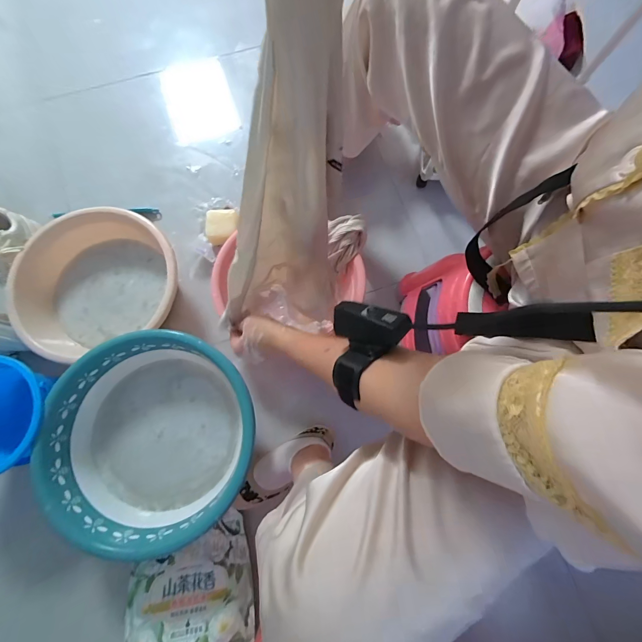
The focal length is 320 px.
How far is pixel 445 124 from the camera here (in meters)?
0.393

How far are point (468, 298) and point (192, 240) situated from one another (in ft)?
2.095

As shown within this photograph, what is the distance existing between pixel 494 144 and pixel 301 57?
251mm

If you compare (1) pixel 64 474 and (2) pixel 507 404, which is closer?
(2) pixel 507 404

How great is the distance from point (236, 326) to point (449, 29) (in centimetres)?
45.2

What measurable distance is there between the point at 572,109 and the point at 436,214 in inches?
18.07

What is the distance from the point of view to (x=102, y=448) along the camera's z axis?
2.043 ft

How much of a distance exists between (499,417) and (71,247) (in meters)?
0.849

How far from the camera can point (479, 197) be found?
0.420 metres

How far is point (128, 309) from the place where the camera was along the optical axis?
2.279 ft

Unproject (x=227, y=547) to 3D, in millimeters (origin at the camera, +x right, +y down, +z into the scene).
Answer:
(-182, 440, 618)

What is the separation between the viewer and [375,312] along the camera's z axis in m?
0.292

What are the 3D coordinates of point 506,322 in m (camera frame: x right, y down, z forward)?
(0.208, 0.002, 0.356)

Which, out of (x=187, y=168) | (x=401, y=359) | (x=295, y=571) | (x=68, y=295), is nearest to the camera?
(x=295, y=571)

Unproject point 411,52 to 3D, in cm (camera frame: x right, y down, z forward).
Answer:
(11.2, -33.0, 39.2)

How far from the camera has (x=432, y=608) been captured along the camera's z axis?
213 mm

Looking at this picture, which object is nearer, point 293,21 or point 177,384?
point 293,21

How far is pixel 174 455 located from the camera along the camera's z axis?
2.008 feet

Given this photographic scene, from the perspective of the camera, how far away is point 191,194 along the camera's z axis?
31.00 inches

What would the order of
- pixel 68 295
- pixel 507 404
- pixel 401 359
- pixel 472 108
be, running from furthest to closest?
pixel 68 295 → pixel 472 108 → pixel 401 359 → pixel 507 404

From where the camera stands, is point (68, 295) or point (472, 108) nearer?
point (472, 108)

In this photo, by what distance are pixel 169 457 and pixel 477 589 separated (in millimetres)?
562

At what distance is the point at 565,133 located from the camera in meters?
0.351
